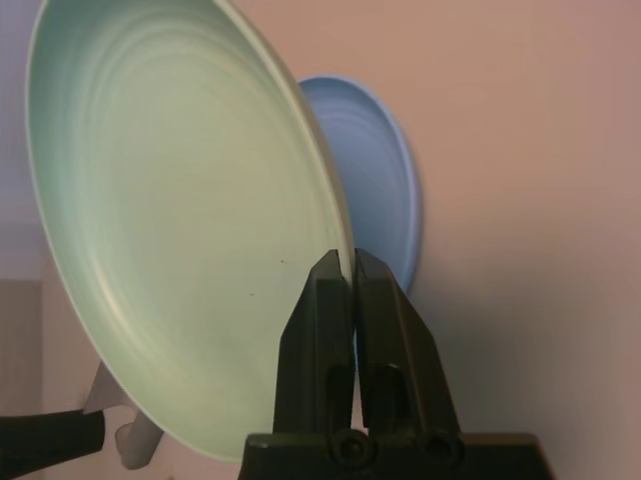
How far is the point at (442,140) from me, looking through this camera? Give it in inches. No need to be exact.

Its depth is about 9 in.

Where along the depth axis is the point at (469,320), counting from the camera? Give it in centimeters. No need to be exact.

Somewhere near 20 cm.

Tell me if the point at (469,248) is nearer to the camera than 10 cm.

No.

